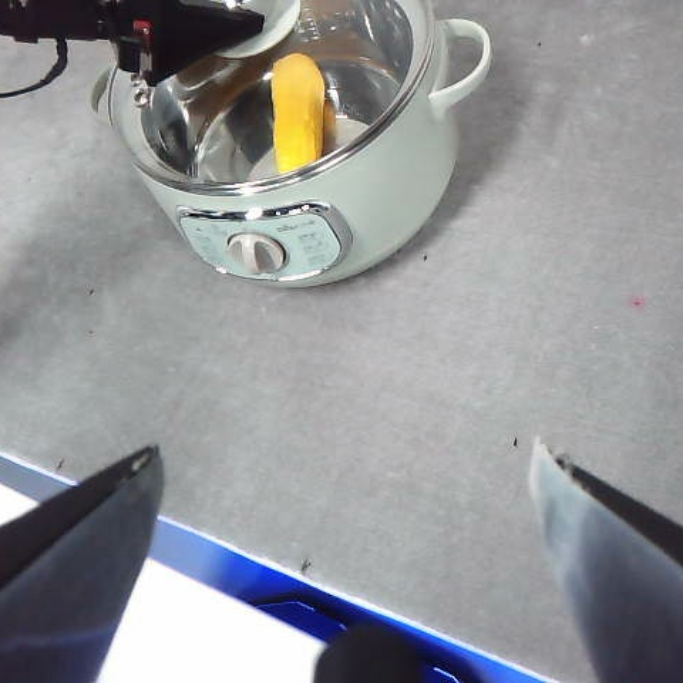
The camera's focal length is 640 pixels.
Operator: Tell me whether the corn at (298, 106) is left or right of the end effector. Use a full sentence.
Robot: The corn at (298, 106) is positioned to the gripper's left.
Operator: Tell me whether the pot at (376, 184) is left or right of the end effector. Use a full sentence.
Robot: The pot at (376, 184) is positioned to the gripper's right.
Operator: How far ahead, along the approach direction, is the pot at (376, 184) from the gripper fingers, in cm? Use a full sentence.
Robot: The along-axis distance from the fingertips to the pot at (376, 184) works out to 32.9 cm.
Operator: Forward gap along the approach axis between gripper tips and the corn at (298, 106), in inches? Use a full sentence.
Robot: In the gripper's forward direction, the gap from the tips to the corn at (298, 106) measures 16.6 in.
